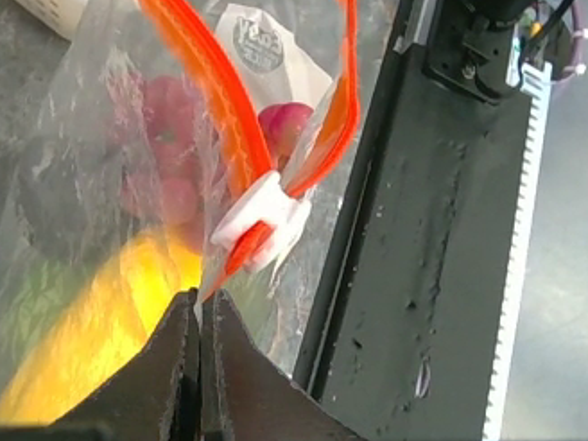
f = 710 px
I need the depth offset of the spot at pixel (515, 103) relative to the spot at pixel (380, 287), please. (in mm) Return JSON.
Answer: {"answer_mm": 113}
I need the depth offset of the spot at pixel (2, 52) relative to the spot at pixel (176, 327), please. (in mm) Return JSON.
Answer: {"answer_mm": 290}
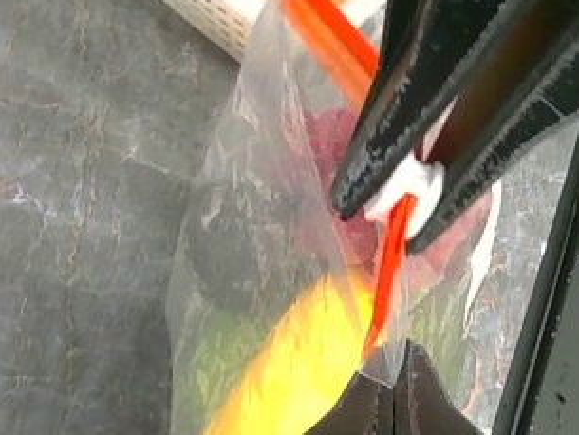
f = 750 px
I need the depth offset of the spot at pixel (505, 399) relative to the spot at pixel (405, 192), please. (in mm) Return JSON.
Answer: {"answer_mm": 279}
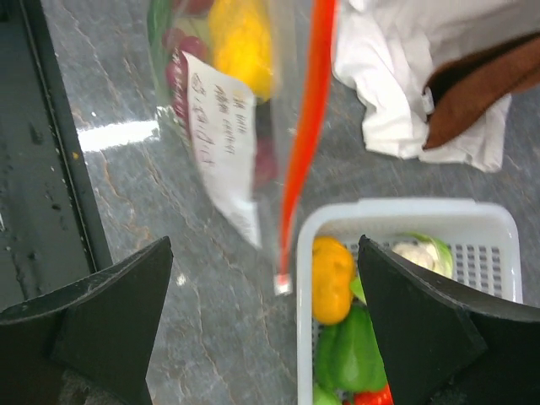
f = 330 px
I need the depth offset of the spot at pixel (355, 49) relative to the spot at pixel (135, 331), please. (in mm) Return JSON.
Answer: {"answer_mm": 300}
